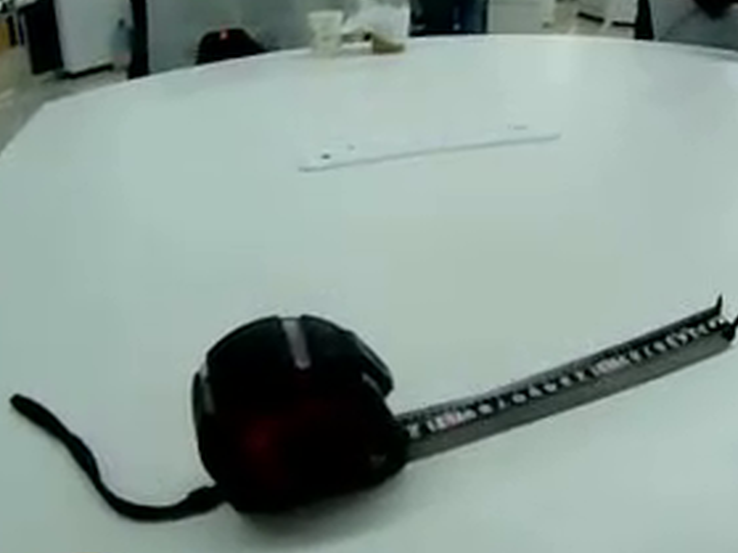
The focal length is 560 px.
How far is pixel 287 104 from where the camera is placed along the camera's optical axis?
775 millimetres

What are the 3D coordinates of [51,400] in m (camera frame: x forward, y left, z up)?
(0.322, 0.213, -0.077)

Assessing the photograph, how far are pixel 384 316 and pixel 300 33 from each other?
3.348 feet

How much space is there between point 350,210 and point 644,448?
32.3cm

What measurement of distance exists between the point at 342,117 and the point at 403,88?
0.155m

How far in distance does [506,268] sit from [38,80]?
599.0 cm

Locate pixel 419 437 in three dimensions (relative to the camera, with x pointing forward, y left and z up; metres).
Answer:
(0.273, -0.024, -0.081)

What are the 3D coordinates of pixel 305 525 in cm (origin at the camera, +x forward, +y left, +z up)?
(24.7, 3.3, -11.7)

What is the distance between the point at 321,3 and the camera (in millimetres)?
1174

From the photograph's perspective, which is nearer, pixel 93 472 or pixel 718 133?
pixel 93 472

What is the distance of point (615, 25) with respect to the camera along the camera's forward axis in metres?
5.065

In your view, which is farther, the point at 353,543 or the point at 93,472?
the point at 93,472

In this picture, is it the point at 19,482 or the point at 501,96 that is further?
the point at 501,96

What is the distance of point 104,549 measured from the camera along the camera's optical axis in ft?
0.778

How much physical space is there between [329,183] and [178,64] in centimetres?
83.5

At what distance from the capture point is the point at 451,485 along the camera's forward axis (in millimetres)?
260

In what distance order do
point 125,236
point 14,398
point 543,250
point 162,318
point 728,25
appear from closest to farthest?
point 14,398, point 162,318, point 543,250, point 125,236, point 728,25

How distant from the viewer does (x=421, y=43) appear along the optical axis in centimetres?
111.1

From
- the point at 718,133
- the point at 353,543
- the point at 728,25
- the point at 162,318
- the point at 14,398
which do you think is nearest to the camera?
the point at 353,543

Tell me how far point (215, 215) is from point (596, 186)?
0.371m

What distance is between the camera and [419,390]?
0.314m

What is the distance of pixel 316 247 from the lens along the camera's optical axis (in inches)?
17.65

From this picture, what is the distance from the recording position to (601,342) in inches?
13.20
